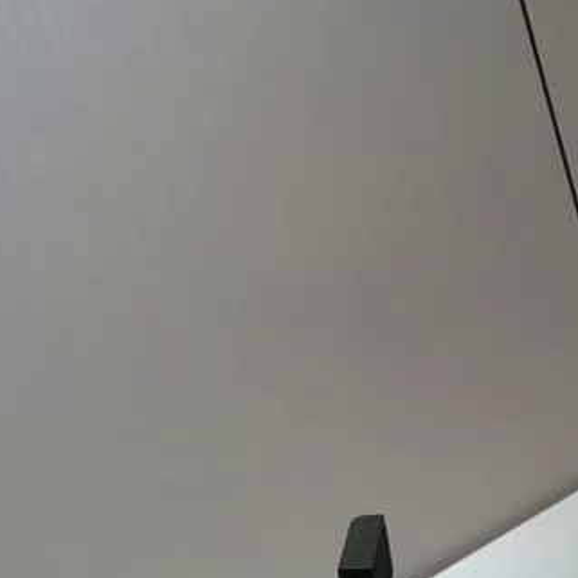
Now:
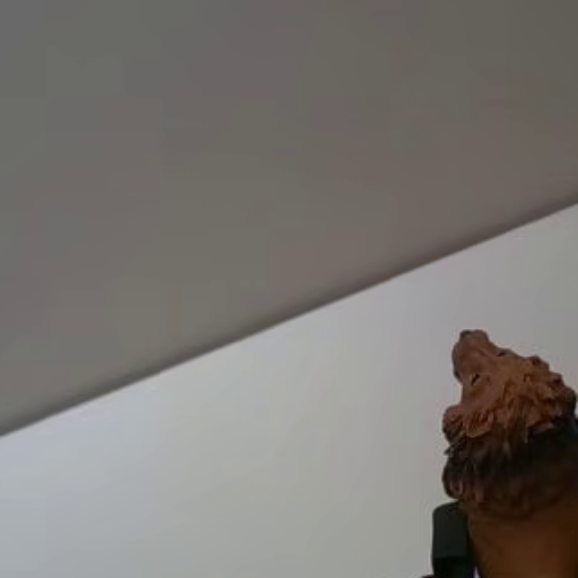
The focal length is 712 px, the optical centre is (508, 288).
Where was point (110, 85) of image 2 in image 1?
[149, 455]
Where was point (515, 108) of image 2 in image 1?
[506, 414]
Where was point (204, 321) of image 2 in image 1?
out of view
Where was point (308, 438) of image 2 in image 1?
out of view
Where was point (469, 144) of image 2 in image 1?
[468, 453]
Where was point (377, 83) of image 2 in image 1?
[378, 414]
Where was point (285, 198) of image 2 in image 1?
[303, 531]
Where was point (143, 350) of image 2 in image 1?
out of view
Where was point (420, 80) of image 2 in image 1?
[416, 405]
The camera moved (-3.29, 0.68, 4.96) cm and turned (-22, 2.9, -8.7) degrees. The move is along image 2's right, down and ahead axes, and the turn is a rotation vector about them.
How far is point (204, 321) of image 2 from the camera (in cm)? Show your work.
Same point in image 1: out of view, so can't triangulate
Depth by eye ≈ 44.2 cm
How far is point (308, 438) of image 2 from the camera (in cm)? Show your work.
Same point in image 1: out of view, so can't triangulate
Depth by eye ≈ 38.2 cm
